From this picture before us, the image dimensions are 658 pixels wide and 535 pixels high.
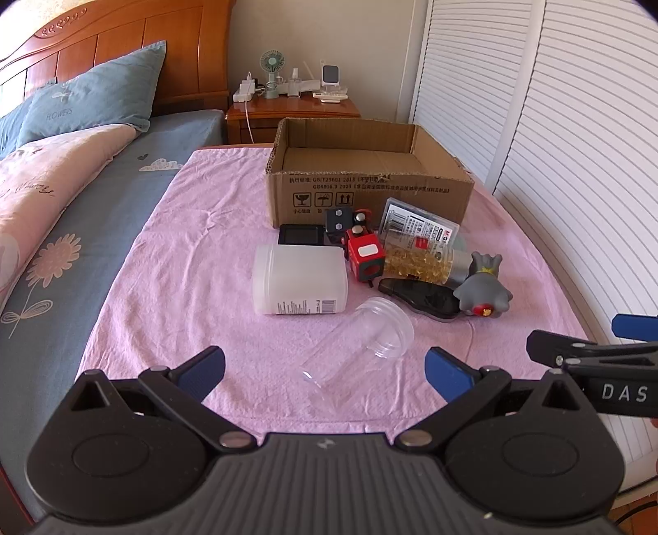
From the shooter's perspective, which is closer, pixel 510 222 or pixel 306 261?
pixel 306 261

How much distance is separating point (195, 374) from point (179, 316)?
0.192m

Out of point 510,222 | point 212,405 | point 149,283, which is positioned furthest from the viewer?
point 510,222

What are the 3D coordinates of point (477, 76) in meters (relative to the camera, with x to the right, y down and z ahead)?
(0.492, -0.645, 0.743)

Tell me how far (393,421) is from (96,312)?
41.9cm

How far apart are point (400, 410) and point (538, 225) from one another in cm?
60.1

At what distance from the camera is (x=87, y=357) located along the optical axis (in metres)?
0.225

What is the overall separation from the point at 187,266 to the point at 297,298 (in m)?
0.148

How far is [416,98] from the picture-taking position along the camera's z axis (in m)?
1.231

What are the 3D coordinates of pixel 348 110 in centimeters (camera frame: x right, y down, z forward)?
(8.8, -60.3, 100.0)

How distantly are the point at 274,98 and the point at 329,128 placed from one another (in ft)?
2.425

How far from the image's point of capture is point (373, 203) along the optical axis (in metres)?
0.354

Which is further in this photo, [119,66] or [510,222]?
[119,66]

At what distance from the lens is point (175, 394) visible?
7.6cm

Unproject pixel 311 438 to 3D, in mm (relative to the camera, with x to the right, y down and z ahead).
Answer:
(-3, 35, 60)

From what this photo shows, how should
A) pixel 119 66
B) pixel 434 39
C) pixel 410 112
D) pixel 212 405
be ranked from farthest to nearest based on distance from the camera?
1. pixel 410 112
2. pixel 434 39
3. pixel 119 66
4. pixel 212 405

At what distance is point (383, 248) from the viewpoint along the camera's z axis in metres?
0.304

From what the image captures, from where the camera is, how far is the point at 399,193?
1.132 feet

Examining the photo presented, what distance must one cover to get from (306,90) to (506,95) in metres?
0.810

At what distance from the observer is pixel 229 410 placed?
213 mm

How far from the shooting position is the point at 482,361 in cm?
25.4

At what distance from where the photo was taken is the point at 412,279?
0.312m
